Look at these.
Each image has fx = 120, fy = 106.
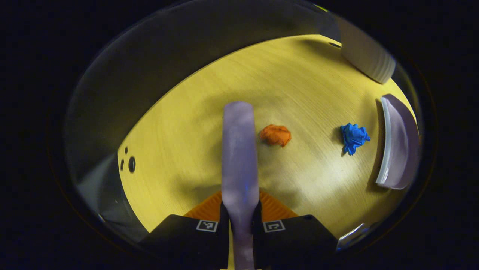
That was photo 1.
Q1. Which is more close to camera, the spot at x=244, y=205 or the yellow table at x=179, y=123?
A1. The spot at x=244, y=205.

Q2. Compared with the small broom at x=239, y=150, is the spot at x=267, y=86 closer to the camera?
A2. No.

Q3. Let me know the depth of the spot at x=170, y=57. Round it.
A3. 7 inches.

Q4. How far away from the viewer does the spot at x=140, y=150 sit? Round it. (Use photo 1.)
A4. 9 inches.

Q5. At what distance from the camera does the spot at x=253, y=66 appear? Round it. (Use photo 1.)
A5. 8 inches.

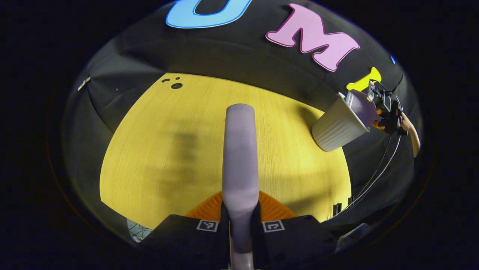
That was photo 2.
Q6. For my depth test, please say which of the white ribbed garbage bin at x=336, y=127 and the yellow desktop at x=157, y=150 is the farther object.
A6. The white ribbed garbage bin.

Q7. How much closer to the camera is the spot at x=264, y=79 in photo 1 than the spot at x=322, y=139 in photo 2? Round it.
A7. 9 inches.

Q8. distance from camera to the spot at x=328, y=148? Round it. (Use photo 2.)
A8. 17 inches.

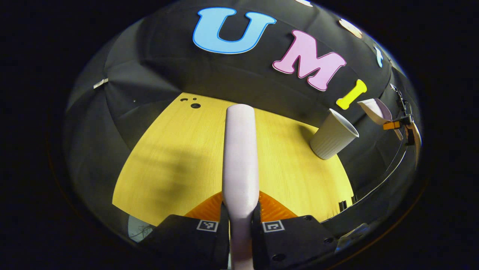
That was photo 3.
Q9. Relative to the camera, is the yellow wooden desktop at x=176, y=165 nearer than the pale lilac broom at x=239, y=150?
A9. No.

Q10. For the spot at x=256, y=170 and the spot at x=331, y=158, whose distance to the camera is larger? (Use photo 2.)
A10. The spot at x=331, y=158.

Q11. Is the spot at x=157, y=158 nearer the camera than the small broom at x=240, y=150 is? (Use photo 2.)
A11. No.

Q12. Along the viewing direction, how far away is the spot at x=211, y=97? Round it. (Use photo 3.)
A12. 27 inches.

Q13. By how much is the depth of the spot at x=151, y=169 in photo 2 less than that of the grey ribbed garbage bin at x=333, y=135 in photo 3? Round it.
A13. 8 inches.

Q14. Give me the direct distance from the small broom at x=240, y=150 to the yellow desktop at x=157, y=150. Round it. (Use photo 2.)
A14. 12 inches.

